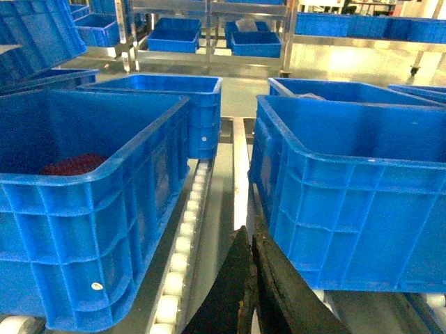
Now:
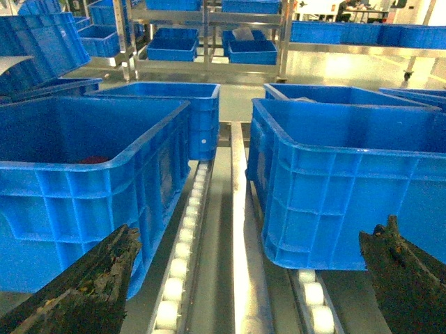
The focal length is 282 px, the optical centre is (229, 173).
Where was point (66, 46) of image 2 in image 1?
[60, 35]
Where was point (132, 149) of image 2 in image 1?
[119, 156]
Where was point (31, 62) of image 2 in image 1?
[21, 52]
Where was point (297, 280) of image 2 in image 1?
hidden
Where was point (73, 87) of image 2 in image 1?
[67, 79]
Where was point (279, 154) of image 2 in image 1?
[289, 162]
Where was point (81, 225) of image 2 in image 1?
[59, 245]
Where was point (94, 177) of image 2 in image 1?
[73, 191]
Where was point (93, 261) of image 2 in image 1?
on the gripper
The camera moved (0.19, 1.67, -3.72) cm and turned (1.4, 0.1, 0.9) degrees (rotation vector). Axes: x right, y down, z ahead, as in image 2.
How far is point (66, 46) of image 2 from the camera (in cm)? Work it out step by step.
Match in image 1: (60, 35)
Lens distortion: small
With the camera's turn undone = (60, 35) rotated by (-1.4, -0.1, -0.9) degrees = (59, 46)
Disparity in x = 59 − 66 = -7 px, too small to triangulate
Depth ≈ 85.5 cm
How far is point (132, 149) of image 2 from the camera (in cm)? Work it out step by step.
Match in image 1: (119, 156)
Lens distortion: small
With the camera's turn undone = (119, 156) rotated by (-1.4, -0.1, -0.9) degrees = (118, 165)
Disparity in y = 165 − 149 = 16 px
Pixels from centre = 165 − 173 = -8 px
Depth = (focal length × move down − pixels from centre × move ahead) ÷ disparity = (282 × 1.67 − (-8) × (-3.72)) ÷ 16 = (470.94 − 29.76) ÷ 16 = 441.18 ÷ 16 = 27.6 cm
